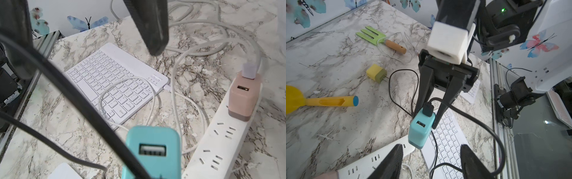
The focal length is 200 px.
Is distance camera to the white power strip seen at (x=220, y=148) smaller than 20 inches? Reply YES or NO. YES
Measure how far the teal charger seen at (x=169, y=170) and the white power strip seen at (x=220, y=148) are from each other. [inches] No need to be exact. 7
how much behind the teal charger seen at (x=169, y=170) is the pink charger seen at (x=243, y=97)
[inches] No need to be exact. 6
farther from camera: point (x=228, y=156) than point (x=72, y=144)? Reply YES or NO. NO
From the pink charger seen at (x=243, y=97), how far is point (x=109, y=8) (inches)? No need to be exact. 22
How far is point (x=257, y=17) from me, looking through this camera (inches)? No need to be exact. 17
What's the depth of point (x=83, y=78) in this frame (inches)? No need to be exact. 18
